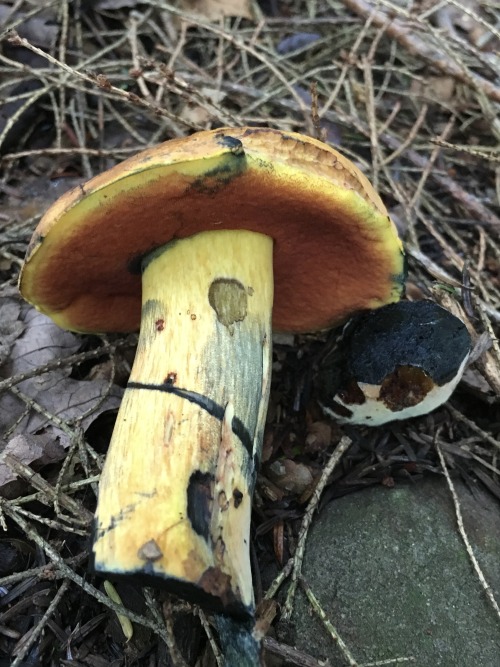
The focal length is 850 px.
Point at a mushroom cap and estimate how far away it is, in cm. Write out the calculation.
Location: (220, 196)
Endpoints: (31, 241), (388, 217)
Size in pixels = √((388 − 31)² + (241 − 217)²) = 358 px
Real size ≈ 9.5 cm
Depth = focal length × real size / size in pixels = 850 × 9.5 / 358 = 22.6 cm
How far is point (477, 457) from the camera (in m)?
0.27
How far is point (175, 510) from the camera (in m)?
0.20
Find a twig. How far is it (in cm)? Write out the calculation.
Location: (309, 518)
Endpoints: (283, 616), (343, 436)
Size in pixels = √((343 − 283)² + (616 − 436)²) = 190 px
Real size ≈ 5.7 cm
Depth = focal length × real size / size in pixels = 850 × 5.7 / 190 = 25.5 cm
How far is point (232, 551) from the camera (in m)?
0.21
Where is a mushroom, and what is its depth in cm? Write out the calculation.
Location: (204, 328)
Endpoints: (148, 580), (248, 128)
Size in pixels = √((248 − 148)² + (580 − 128)²) = 463 px
Real size ≈ 12.0 cm
Depth = focal length × real size / size in pixels = 850 × 12.0 / 463 = 22.0 cm
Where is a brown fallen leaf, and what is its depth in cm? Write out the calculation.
Location: (290, 476)
Endpoints: (267, 468), (311, 483)
Size in pixels = √((311 − 267)² + (483 − 468)²) = 46 px
Real size ≈ 1.4 cm
Depth = focal length × real size / size in pixels = 850 × 1.4 / 46 = 25.9 cm
